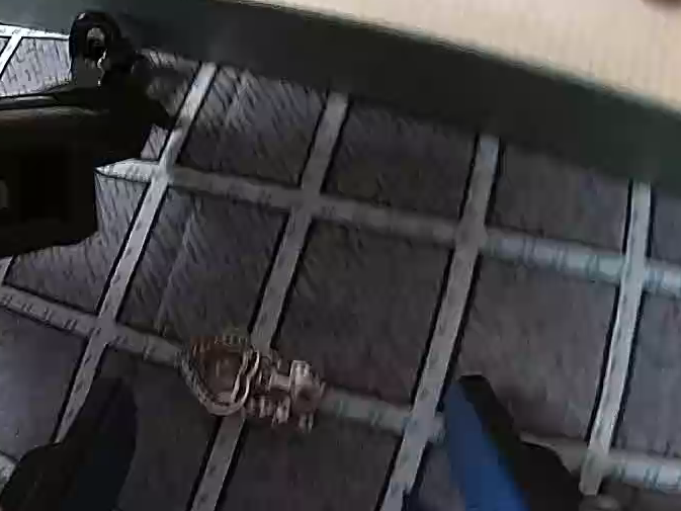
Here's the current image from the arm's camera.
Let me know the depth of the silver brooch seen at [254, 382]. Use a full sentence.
The z-distance from the camera to the silver brooch seen at [254, 382] is 5.3 inches.
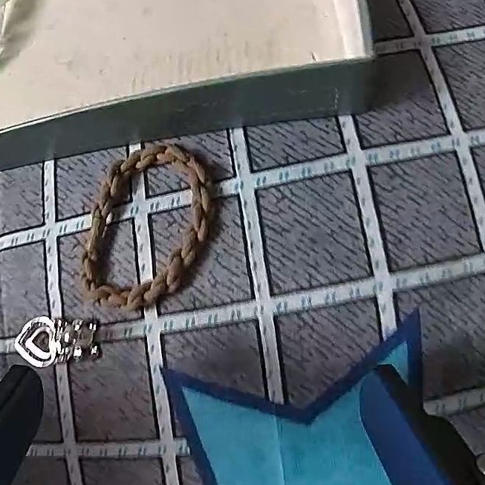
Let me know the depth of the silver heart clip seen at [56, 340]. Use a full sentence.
The z-distance from the camera to the silver heart clip seen at [56, 340] is 6.5 inches.
